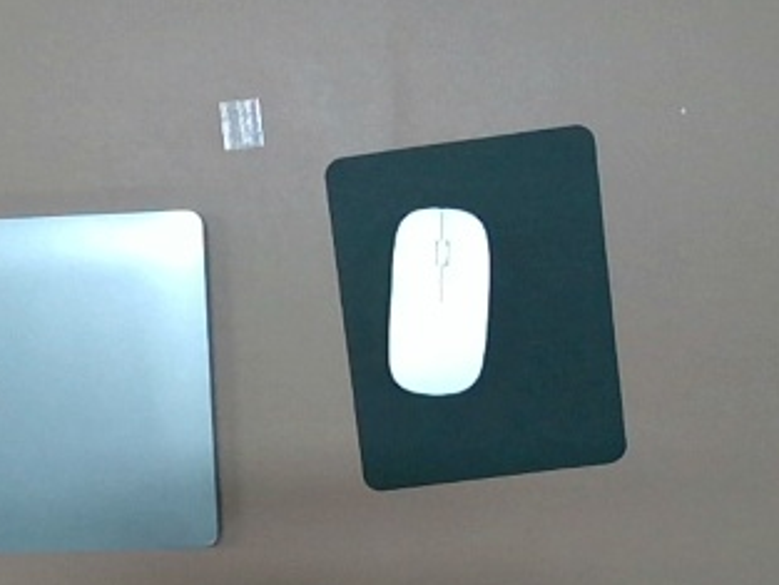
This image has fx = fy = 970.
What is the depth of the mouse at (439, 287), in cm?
59.7
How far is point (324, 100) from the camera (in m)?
0.586
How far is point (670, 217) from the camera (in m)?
0.580
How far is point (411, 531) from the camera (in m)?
0.608
